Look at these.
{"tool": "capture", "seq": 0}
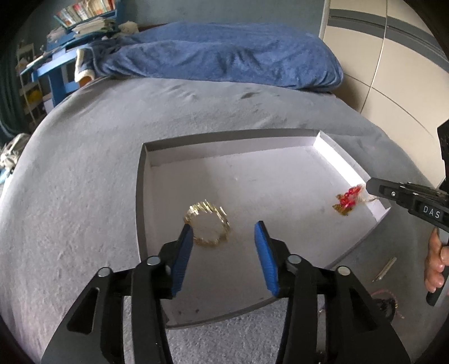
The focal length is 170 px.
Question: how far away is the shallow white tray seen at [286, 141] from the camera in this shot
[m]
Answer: 0.258

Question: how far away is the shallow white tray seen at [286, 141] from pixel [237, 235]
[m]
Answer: 0.177

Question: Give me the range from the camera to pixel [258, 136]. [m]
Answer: 0.236

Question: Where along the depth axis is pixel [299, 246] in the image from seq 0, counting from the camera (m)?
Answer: 0.153

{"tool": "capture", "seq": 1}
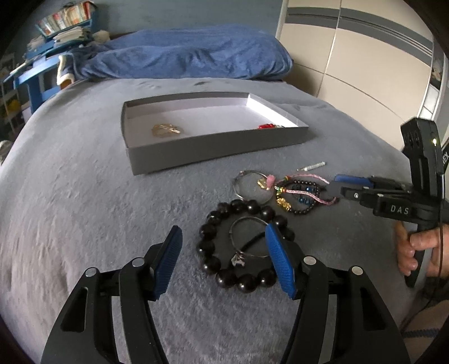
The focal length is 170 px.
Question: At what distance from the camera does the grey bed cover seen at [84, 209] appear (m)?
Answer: 0.132

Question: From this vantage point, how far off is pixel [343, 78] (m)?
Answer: 0.946

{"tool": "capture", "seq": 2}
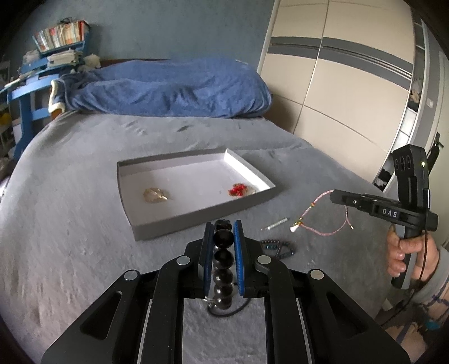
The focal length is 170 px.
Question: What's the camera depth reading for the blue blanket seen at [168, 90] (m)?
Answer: 0.822

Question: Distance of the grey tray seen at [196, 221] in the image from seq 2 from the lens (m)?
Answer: 0.268

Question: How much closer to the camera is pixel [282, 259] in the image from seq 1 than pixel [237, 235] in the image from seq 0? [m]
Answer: 0.077

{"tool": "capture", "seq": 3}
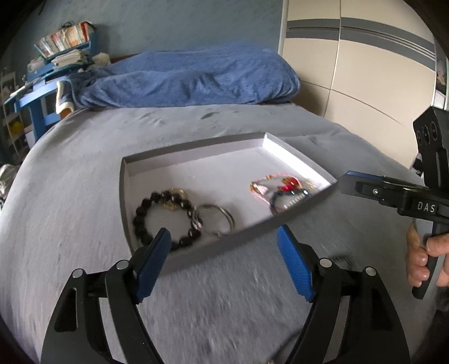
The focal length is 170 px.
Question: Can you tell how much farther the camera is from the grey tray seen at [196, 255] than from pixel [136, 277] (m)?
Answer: 0.080

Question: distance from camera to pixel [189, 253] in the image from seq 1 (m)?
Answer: 0.125

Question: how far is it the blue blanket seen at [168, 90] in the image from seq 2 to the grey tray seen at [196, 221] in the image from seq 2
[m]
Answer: 0.852

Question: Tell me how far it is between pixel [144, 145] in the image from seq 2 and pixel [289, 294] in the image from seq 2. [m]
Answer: 0.519

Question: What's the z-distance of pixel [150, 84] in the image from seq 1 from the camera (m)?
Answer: 0.508

